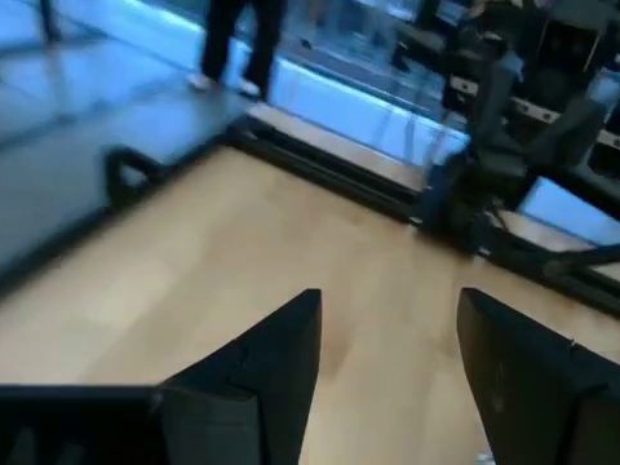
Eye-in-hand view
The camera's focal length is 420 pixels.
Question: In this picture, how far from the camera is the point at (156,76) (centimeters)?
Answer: 260.7 cm

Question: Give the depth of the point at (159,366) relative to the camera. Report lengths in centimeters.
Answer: 36.7 cm

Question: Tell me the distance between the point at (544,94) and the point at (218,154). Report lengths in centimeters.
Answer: 44.5 cm

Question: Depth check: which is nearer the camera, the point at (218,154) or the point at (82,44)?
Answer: the point at (218,154)

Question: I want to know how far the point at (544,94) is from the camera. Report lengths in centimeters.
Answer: 35.5 cm

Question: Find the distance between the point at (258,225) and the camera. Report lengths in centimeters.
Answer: 53.7 cm

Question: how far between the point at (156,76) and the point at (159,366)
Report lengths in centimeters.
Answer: 259.1 cm

